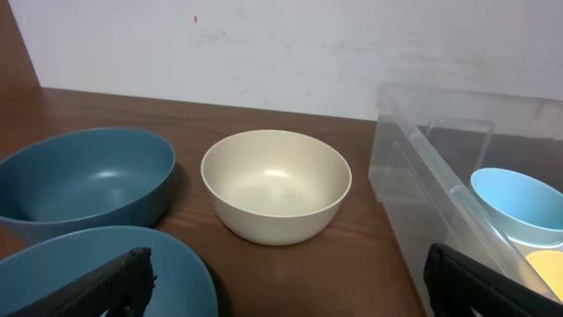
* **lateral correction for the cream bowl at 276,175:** Left.
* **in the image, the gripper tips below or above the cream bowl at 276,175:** Below.
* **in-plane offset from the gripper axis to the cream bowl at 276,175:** 0.4 inches to the left and 4.9 inches down.
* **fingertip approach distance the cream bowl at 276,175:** 10.9 inches.
